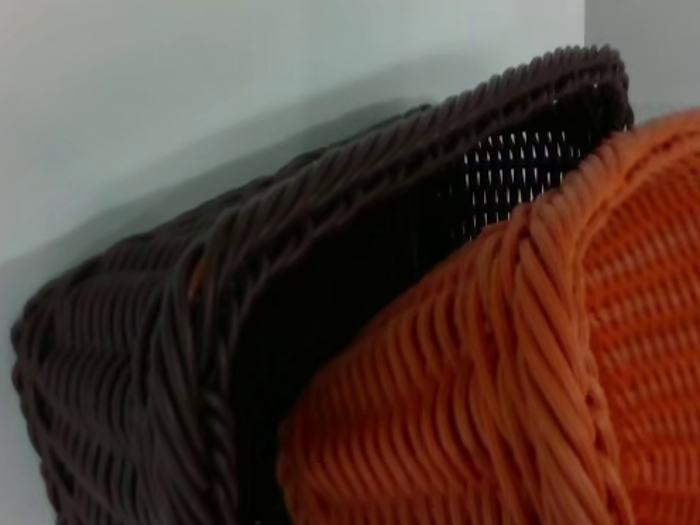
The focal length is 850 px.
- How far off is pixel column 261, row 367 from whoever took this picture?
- The camera is 329 mm from pixel column 261, row 367.
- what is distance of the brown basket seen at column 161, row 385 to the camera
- Roughly 184 mm.
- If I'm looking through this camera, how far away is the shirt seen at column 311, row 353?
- The camera can't see the shirt from here.
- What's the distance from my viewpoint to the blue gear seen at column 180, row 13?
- I can't see the blue gear here.
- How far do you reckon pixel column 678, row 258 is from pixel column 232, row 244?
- That's roughly 249 mm.
